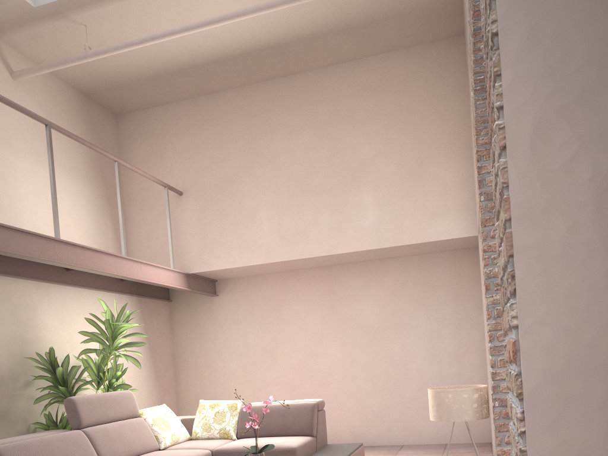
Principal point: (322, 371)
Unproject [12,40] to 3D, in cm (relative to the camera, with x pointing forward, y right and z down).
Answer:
(499, -287, -307)

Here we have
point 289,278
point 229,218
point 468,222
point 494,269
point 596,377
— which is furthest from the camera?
point 289,278

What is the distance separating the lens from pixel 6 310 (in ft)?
15.5

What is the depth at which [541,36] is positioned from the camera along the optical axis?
3.62 ft

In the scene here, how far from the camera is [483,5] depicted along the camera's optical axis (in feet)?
4.47

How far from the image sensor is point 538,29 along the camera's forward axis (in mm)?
1103

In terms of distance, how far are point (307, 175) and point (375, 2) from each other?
1724mm

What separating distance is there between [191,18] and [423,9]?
213 centimetres

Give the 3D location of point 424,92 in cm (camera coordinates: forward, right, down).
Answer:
(557, 106, -289)

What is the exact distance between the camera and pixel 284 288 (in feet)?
22.3

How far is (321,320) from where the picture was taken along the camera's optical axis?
668 centimetres

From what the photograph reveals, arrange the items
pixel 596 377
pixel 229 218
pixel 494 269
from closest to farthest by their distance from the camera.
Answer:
pixel 596 377 → pixel 494 269 → pixel 229 218

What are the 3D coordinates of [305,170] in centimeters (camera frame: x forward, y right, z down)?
(596, -19, -223)

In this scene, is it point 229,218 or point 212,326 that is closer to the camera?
point 229,218

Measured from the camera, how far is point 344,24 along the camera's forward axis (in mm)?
5127

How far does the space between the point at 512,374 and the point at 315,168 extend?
5224 mm

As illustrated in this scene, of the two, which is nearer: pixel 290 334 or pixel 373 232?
pixel 373 232

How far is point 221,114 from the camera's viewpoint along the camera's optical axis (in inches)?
244

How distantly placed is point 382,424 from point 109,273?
347cm

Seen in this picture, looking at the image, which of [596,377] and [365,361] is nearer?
[596,377]

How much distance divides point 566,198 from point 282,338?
5817 millimetres

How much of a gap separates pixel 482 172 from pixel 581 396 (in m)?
2.51

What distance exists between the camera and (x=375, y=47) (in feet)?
18.2
